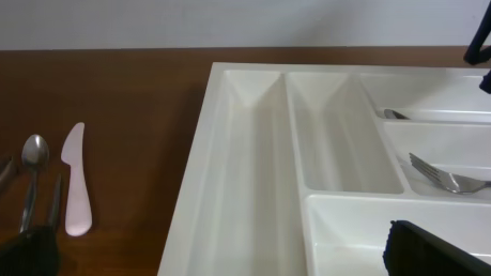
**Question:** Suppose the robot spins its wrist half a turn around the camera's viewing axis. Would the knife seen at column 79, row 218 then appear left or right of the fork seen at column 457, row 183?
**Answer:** right

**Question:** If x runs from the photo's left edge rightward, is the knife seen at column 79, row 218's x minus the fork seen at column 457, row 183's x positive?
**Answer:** no

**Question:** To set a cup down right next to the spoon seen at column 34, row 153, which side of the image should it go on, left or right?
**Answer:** left

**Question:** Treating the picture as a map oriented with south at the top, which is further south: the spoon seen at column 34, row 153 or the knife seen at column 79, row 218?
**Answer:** the spoon

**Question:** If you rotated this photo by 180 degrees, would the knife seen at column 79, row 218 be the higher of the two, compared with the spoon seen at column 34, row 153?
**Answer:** yes

